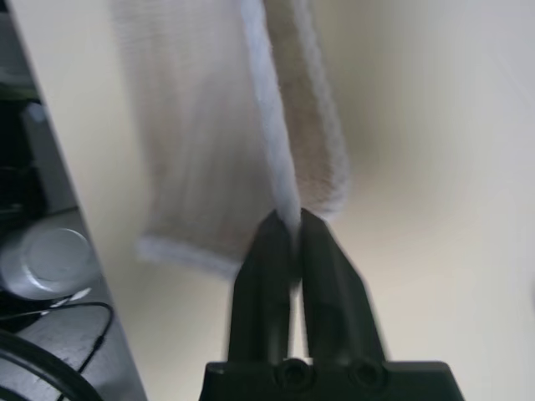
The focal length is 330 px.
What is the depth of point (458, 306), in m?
0.177
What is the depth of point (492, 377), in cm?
17.8
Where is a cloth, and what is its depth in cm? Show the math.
Location: (235, 108)
Opposite edges: (143, 141), (338, 120)
Span in pixels = √((338 − 143)² + (141 − 120)²) = 196 px
Real span ≈ 11.3 cm
Distance from the camera = focal length × real span / span in pixels = 330 × 11.3 / 196 = 19.0 cm
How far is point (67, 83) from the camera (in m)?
0.199
